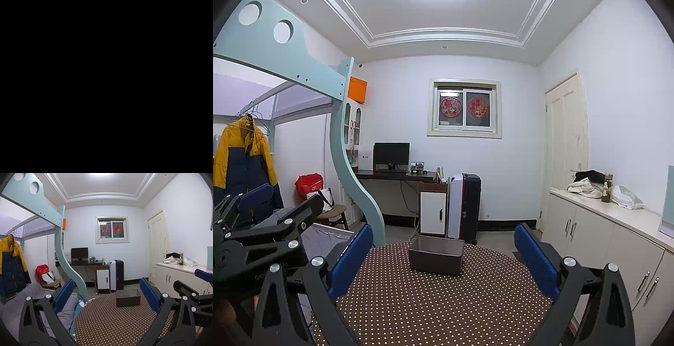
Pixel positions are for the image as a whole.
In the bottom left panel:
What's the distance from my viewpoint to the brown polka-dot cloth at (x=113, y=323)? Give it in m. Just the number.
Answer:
0.3
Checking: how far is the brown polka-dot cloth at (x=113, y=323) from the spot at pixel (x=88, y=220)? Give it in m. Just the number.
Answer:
2.5
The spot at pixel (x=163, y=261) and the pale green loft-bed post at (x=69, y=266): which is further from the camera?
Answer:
spot at pixel (x=163, y=261)
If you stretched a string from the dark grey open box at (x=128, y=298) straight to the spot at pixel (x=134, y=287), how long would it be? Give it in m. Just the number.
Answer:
1.9
